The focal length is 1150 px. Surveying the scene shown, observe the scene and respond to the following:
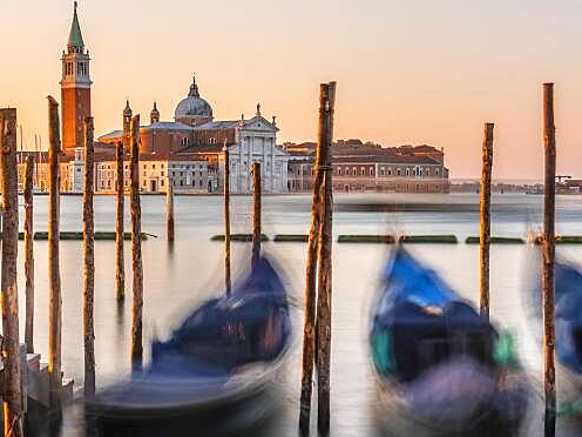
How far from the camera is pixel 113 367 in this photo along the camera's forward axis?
461 inches

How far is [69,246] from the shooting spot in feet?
109

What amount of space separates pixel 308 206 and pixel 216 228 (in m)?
33.6

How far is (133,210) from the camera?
10.4 m

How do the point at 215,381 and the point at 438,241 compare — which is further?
the point at 438,241

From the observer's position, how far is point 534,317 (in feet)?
34.8

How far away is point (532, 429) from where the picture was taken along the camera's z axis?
326 inches

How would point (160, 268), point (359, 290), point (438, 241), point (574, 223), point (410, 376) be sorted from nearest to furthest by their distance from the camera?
point (410, 376) < point (359, 290) < point (160, 268) < point (438, 241) < point (574, 223)

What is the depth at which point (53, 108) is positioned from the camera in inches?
323

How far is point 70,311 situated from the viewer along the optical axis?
17064mm

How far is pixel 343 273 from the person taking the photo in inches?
1000

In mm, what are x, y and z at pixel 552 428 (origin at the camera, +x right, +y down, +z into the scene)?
(1765, 1423, 8020)

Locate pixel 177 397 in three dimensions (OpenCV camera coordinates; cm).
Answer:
(-74, 117, 752)

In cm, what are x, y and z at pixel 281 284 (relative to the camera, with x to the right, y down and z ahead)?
(-9, 56, 979)

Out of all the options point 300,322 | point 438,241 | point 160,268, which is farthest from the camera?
point 438,241

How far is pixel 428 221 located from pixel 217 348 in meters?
47.5

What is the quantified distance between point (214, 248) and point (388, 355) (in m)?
25.5

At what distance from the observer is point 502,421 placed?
7450mm

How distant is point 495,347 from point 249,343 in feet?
6.06

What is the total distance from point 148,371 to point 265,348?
131 cm

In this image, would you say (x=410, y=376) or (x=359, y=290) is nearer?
(x=410, y=376)

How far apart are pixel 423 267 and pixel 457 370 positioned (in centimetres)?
168

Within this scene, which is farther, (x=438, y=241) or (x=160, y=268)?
(x=438, y=241)
